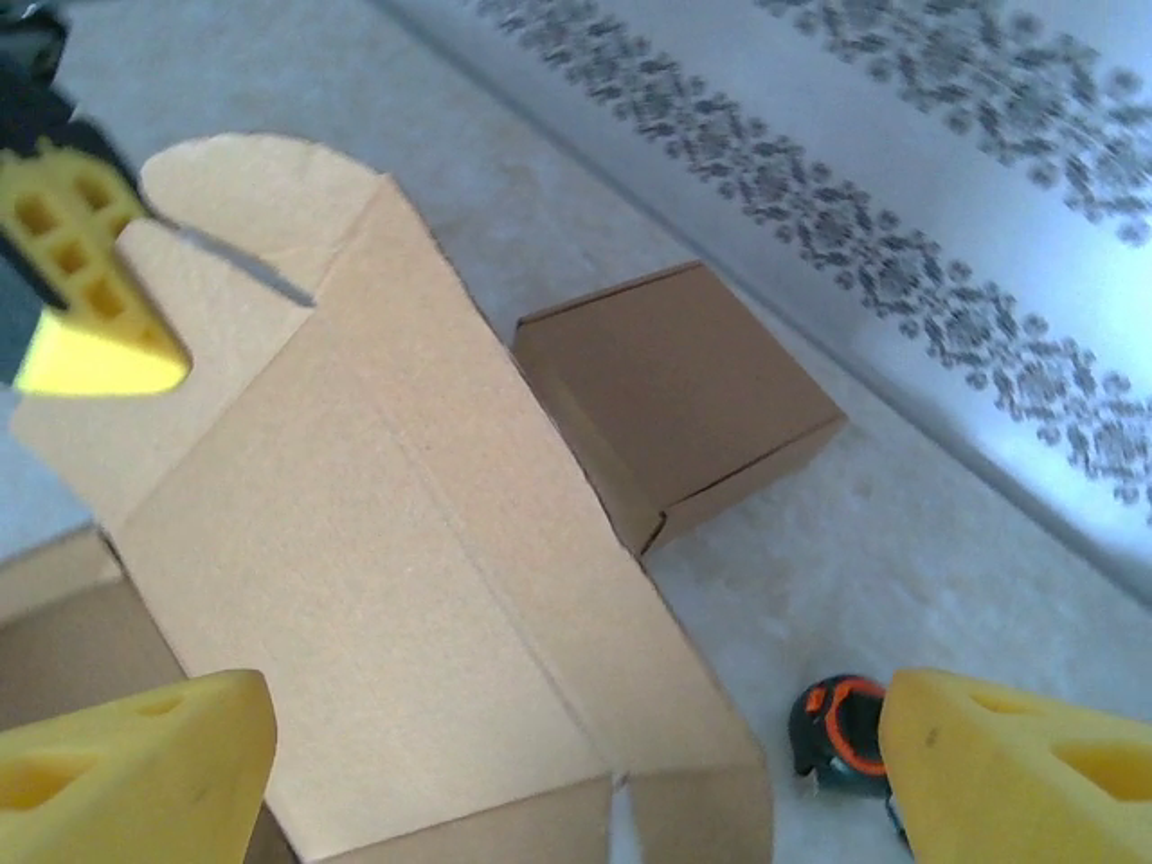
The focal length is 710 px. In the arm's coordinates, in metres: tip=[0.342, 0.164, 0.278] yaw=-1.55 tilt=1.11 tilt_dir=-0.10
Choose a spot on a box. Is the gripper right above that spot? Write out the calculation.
Box: at (681, 409)
Spot straight below the gripper: (465, 849)
Offset right in the image ~ 0.111 m
Offset up in the image ~ 0.235 m
Image right, in the arm's axes = (cos(yaw), sin(yaw)) = (cos(-1.55), sin(-1.55)) = (0.021, -1.000)
Image up, in the arm's axes = (-sin(yaw), cos(yaw)) = (1.000, 0.021)
Move = offset right * image right + offset up * image up = 0.111 * (0.021, -1.000) + 0.235 * (1.000, 0.021) = (0.237, -0.106) m
Target = tip + move = (0.342, 0.164) + (0.237, -0.106) = (0.579, 0.058) m
Distance to move = sqrt(0.237**2 + (-0.106)**2) = 0.260 m
Lined up (within 0.02 m)? 0.260 >= 0.02, so no
